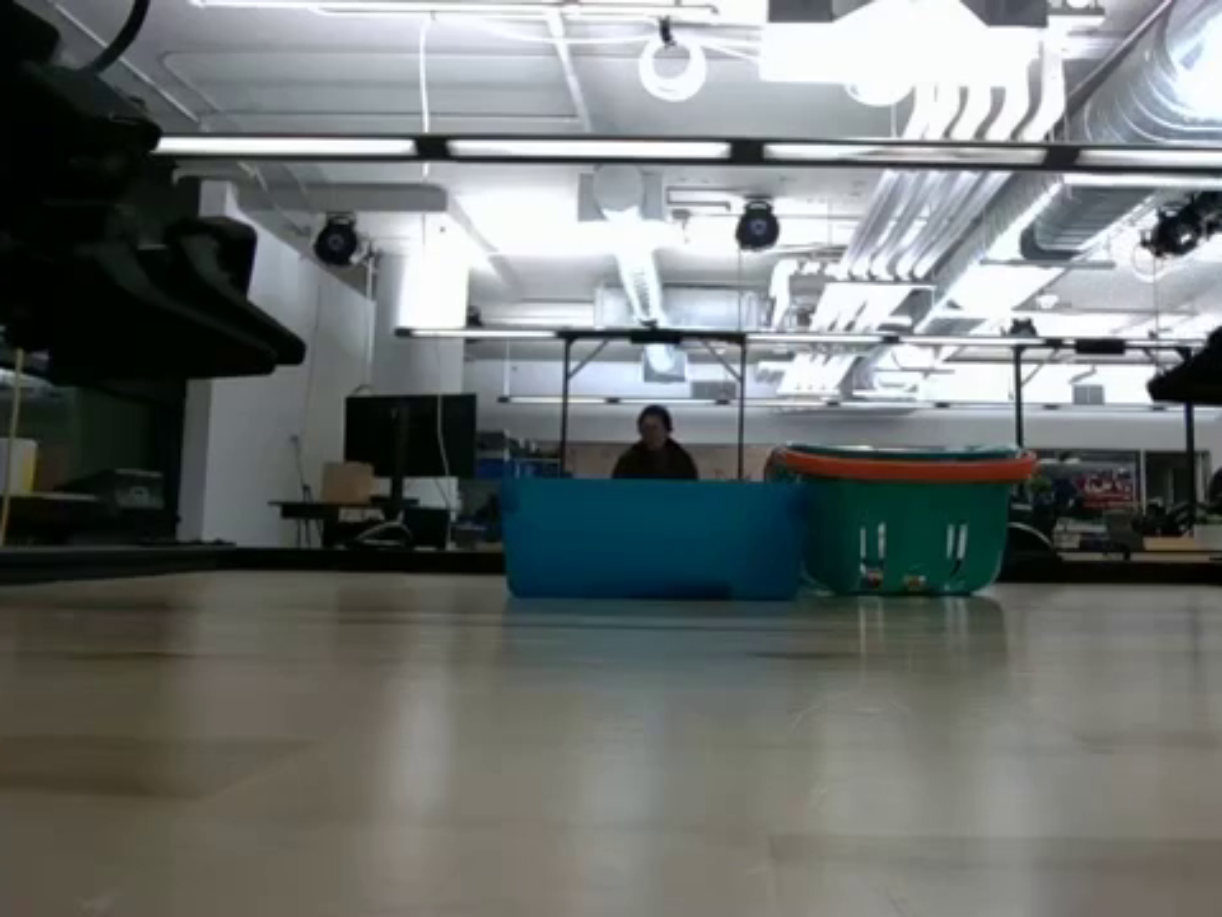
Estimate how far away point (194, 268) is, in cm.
37.3
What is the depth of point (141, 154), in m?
0.362
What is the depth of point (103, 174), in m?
0.351
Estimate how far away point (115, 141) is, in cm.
34.3
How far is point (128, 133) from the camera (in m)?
0.346
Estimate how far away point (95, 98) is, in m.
0.331
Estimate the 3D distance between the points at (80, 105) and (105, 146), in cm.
2.1
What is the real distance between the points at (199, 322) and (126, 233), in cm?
7.7
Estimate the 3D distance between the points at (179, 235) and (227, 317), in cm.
7.1
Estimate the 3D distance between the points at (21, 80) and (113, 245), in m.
0.066
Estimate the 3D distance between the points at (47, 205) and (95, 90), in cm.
5.0
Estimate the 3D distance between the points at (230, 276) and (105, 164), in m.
0.093
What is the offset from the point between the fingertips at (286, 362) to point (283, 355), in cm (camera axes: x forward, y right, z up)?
0.9, -0.6, 0.4
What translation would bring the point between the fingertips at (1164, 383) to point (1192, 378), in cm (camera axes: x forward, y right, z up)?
-1.7, 0.3, 0.1
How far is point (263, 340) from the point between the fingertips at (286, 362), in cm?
2.0
